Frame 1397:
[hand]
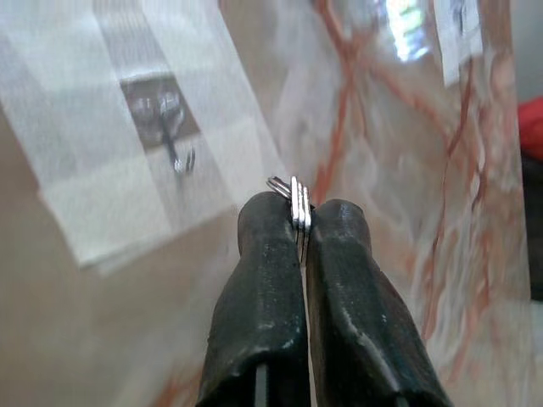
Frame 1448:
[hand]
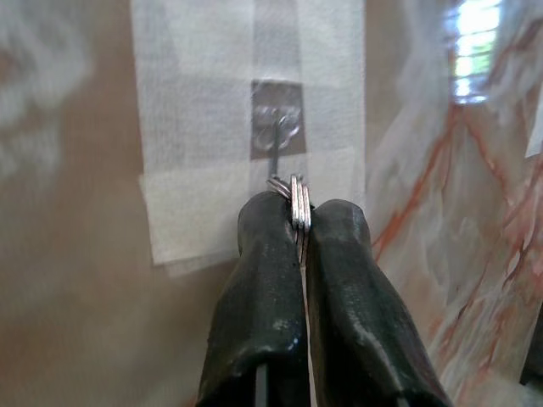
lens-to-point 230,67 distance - 0.10 m
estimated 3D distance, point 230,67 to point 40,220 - 0.07 m
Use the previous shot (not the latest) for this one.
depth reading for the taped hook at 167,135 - 0.14 m
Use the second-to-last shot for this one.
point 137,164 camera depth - 0.13 m
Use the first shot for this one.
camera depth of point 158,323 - 0.14 m
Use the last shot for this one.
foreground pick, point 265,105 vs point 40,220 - Point 40,220
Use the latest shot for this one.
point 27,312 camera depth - 0.09 m
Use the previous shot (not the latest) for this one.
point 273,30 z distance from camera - 0.17 m
